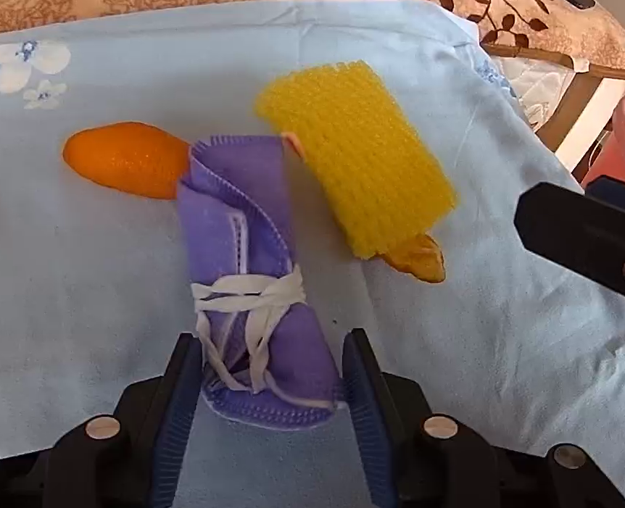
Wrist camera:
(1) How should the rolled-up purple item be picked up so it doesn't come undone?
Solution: Gently, around the tied middle
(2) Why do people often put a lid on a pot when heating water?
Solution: A lid keeps heat in, so the water boils sooner.
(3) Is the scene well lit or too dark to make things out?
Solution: Well lit, mostly soft light
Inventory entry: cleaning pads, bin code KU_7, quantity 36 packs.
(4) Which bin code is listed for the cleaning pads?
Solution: The cleaning pads are listed under bin code KU_7.
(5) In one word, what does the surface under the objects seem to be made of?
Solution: Fabric
(6) Figure out whether the purple mask at [256, 274] or the orange peel at [125, 169] is nearer the camera.
Solution: The purple mask.
